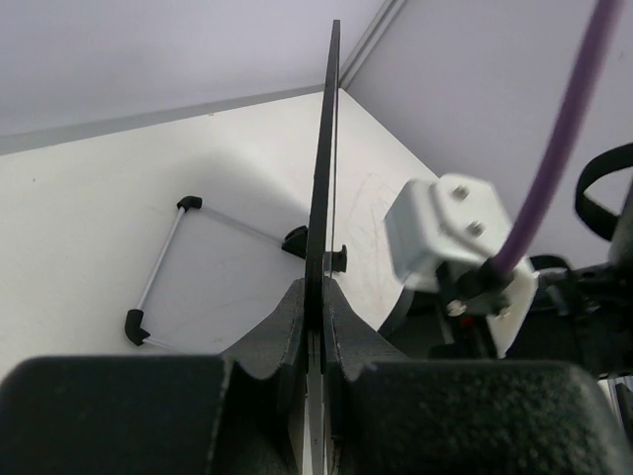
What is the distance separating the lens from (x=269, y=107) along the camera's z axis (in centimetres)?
59.0

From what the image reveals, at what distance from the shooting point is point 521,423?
0.027m

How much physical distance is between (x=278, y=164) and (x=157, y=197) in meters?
0.186

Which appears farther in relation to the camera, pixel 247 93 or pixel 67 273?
pixel 247 93

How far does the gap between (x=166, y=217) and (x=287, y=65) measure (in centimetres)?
41.4

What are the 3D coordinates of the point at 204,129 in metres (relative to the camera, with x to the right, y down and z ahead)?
(-0.129, -0.143, 0.465)

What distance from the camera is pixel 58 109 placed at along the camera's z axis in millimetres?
363

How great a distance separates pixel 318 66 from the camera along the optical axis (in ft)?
2.415

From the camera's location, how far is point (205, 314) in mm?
312

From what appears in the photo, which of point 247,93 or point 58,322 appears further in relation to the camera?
point 247,93

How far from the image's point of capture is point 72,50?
1.092 ft

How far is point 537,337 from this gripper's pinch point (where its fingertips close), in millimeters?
120

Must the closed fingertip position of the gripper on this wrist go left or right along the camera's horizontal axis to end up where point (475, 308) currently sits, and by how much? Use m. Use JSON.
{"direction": "right", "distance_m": 0.063}

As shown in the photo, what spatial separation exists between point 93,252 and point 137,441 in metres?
0.307

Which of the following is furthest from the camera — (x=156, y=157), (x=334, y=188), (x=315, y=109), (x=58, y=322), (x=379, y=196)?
(x=315, y=109)

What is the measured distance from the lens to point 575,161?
2.332ft

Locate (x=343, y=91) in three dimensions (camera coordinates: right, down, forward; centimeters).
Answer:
(7.7, -33.6, 82.1)

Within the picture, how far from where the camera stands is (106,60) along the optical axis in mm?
366

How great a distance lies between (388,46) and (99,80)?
0.627 m

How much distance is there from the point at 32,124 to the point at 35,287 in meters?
0.184

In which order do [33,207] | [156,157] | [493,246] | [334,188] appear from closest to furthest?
[493,246], [33,207], [156,157], [334,188]

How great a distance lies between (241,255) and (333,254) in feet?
0.364

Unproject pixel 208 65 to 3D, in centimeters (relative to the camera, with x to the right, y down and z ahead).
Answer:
(-13.0, -23.2, 48.6)

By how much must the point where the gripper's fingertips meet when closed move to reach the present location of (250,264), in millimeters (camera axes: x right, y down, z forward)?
(-55, 2, 220)

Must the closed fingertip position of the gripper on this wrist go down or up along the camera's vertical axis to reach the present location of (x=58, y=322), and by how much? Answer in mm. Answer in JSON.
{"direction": "down", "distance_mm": 34}

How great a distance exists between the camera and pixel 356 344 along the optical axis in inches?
3.19

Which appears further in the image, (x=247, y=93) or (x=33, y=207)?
(x=247, y=93)
